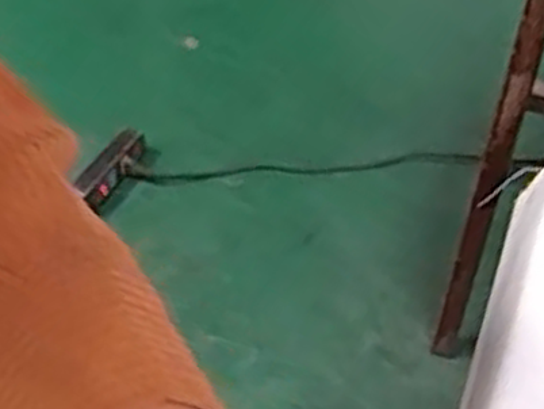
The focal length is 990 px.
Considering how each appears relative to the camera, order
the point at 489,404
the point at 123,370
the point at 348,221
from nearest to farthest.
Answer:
the point at 123,370
the point at 489,404
the point at 348,221

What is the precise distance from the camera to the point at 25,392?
0.741 ft

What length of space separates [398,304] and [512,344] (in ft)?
3.689

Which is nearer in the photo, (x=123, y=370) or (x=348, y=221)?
(x=123, y=370)

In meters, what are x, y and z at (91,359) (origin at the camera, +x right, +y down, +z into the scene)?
(-0.040, 0.035, 0.221)

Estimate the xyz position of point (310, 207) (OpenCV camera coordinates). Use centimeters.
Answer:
(6.6, 0.6, 168.4)

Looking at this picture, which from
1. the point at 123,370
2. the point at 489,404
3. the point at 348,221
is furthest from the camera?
the point at 348,221

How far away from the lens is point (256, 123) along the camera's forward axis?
2.120m

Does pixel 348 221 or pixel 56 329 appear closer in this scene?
pixel 56 329

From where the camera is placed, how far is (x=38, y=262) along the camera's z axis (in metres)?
0.235

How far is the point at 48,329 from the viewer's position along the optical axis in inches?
9.01

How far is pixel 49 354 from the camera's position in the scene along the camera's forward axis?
22.7cm

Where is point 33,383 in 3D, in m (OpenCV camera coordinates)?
(-0.054, 0.041, 0.226)

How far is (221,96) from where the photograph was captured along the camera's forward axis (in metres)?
2.143

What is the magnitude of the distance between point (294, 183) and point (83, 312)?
149.8 cm

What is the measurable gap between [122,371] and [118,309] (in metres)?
0.017

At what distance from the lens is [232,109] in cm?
213.1

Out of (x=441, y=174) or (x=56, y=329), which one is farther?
(x=441, y=174)

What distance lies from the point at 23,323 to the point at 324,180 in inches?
59.66

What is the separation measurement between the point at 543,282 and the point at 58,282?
252 mm

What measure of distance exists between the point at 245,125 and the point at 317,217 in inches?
20.82

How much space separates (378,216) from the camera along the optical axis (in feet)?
5.413

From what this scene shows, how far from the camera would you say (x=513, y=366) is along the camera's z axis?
38.5 cm
